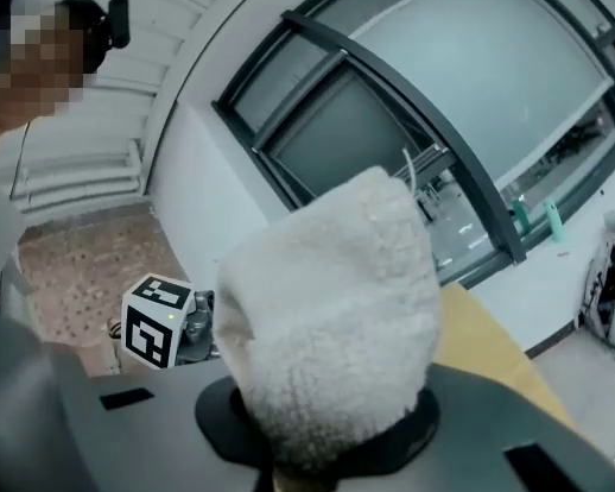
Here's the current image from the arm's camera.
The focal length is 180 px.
| proximity winner the point at (201,300) vs the point at (360,163) | point at (201,300) |
| the point at (353,152) depth estimate (m) | 1.09 |
| farther one between the point at (215,163) and the point at (309,149) | point at (309,149) |
| camera-to-point at (293,103) distance (m) | 0.96 |
| spatial distance the point at (360,163) to the point at (215,163) (m) | 0.91 |
| lens-to-point at (289,210) distance (m) | 1.11 |
| the point at (353,152) to the point at (201,300) dist (m) | 1.20 |
